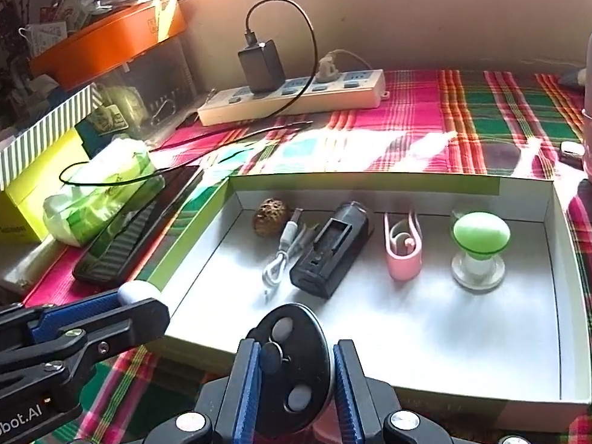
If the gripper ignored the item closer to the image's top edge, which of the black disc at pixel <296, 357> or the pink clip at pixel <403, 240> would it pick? the black disc
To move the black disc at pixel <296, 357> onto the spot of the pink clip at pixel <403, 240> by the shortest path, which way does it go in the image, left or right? right
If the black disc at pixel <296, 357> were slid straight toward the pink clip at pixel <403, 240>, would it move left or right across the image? right
